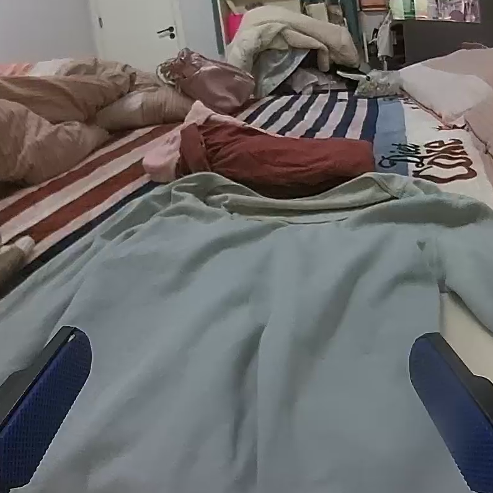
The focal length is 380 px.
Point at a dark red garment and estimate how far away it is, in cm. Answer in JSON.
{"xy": [275, 166], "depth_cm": 50.6}
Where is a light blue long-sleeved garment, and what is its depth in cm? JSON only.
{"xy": [247, 446], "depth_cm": 18.1}
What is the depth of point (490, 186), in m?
0.45
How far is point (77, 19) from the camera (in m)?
2.97
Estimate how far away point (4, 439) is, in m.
0.06
